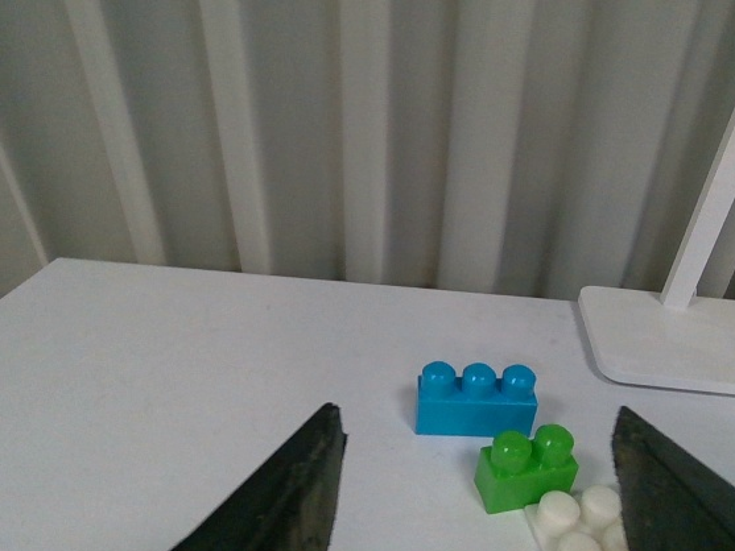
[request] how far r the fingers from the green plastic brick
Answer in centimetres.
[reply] 26.7
